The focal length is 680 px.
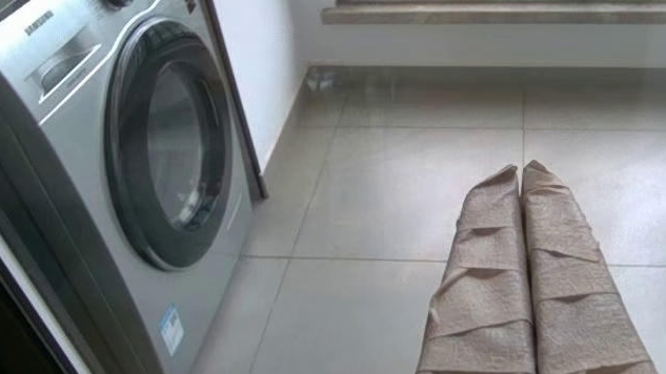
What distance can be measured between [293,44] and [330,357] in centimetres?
95.8

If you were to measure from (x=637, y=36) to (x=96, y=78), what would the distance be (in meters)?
1.377

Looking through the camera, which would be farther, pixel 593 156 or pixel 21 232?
pixel 593 156

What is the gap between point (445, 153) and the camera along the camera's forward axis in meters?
1.793

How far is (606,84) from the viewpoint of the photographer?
188.3 centimetres

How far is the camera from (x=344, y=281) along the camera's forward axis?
1.556 m

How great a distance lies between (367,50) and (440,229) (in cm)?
68.2

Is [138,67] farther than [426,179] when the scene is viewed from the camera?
No

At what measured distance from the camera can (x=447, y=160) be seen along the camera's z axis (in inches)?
69.77

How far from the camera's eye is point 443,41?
196.7 centimetres

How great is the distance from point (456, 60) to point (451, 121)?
22.1 cm

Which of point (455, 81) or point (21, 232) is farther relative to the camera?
point (455, 81)

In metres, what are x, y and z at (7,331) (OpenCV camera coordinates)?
(-0.374, 0.173, 0.888)

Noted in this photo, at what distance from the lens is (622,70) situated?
1.866 m

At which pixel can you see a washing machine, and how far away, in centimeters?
(102, 134), 112.6 centimeters

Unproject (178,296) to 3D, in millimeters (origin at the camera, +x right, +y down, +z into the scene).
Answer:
(-277, 209, 1349)

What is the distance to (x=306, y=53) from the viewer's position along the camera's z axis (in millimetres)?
2098

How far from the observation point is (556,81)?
1929mm
